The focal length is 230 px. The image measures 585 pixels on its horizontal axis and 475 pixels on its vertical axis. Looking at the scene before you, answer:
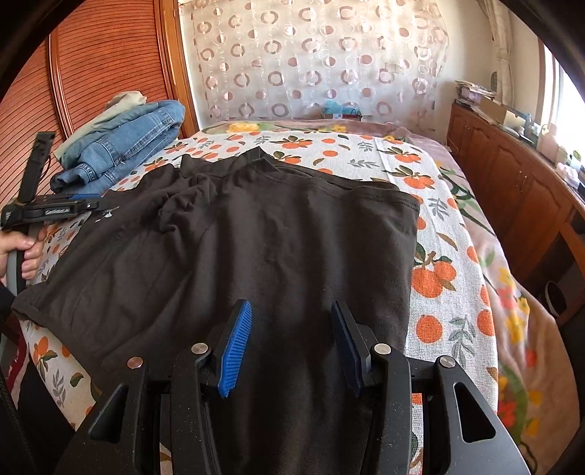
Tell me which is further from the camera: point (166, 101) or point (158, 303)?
point (166, 101)

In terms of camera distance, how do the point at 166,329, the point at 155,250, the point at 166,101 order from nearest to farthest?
the point at 166,329
the point at 155,250
the point at 166,101

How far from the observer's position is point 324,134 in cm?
34.1

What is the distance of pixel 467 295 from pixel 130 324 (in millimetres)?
246

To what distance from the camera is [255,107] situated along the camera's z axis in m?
1.796

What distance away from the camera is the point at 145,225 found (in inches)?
7.99

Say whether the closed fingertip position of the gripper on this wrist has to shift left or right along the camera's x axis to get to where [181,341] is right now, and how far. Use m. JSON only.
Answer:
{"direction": "left", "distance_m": 0.065}

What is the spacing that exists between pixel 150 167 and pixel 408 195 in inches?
15.96

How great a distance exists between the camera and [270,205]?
205mm

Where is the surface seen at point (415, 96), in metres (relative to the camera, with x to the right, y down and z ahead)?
(1.059, -1.311, 1.372)

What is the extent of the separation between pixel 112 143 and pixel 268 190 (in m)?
0.316

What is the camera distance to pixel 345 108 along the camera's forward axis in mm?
1618

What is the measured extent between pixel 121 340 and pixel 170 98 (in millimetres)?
1421

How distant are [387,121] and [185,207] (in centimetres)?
203.3

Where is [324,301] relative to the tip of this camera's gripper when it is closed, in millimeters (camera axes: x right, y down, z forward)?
(19, -5, 4)

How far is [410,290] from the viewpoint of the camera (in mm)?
139

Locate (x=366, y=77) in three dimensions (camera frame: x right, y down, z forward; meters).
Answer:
(0.635, -1.457, 1.412)

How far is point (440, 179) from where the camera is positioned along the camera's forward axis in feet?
0.770

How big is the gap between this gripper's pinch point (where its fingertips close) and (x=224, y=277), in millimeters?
50

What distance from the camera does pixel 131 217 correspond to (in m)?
0.198

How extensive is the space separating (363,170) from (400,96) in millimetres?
1887

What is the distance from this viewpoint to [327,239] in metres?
0.168

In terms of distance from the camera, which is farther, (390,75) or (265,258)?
(390,75)

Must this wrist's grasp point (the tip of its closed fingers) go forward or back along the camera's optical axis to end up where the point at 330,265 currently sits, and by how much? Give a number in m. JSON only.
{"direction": "forward", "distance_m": 0.022}

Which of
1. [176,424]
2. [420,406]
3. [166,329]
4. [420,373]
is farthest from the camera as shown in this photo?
[166,329]

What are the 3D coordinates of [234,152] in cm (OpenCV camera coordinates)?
(-8.6, -15.0, 31.7)

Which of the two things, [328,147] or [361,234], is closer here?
[361,234]
